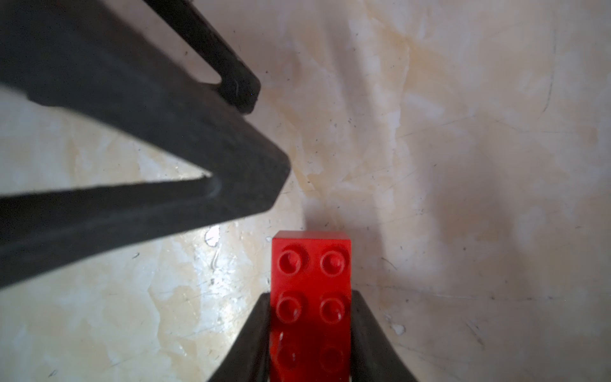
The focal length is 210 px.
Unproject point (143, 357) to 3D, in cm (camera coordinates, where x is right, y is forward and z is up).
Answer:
(-9.5, 12.4, -9.1)

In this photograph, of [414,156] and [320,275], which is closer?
[320,275]

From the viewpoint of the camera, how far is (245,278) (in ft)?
0.410

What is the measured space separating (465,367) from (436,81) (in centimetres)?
15.5

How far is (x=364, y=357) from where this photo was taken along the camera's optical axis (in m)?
0.067

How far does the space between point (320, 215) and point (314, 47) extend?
0.095m

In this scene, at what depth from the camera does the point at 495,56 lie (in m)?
0.127

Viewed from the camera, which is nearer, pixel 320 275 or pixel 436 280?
pixel 320 275

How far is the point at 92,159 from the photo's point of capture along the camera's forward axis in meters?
0.128

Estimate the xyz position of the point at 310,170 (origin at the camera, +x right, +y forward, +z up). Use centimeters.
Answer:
(0.2, 12.7, 1.0)

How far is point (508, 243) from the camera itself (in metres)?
0.123

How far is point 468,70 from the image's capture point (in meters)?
0.127

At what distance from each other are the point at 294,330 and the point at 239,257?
0.059 meters

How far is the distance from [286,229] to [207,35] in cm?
9.2

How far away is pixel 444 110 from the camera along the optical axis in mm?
127

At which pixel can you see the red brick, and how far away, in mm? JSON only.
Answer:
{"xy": [310, 261], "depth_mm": 83}

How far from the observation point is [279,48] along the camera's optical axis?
13.0 cm
